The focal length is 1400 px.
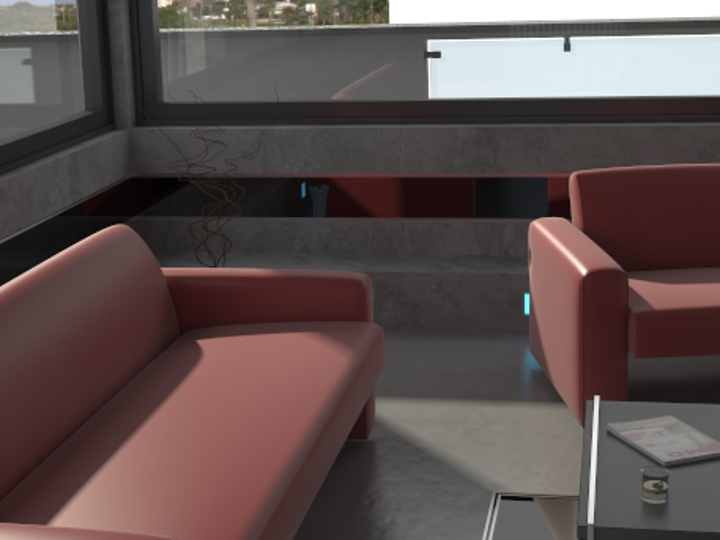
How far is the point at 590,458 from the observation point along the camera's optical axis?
13.3 feet

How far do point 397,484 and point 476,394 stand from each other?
1032mm

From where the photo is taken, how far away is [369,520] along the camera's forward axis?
15.5ft

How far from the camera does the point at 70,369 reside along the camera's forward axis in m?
4.36

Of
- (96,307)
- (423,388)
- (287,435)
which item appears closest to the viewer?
(287,435)

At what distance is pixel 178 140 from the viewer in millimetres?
7329

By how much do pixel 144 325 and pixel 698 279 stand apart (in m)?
2.27

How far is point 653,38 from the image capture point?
22.8 ft

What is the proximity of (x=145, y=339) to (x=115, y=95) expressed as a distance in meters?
2.67

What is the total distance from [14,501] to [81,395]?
707 mm

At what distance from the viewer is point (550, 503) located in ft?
15.9

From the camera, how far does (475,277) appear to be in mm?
6817

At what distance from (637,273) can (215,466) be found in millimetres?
2677

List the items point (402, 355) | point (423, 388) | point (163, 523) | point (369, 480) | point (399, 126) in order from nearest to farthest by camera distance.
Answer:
point (163, 523) → point (369, 480) → point (423, 388) → point (402, 355) → point (399, 126)

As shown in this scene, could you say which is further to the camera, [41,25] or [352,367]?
[41,25]

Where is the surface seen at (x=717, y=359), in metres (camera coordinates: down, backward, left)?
(0.40, -6.34, -1.61)

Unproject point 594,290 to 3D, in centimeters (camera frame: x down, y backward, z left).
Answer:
(8, -528, -88)

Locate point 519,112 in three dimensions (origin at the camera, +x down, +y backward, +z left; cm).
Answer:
(-80, -711, -81)

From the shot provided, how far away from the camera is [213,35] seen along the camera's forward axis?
7.35 m

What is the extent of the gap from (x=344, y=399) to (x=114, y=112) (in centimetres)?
339

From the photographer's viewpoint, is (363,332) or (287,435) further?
(363,332)

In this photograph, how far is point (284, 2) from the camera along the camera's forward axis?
7246mm

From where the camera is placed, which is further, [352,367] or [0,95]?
[0,95]
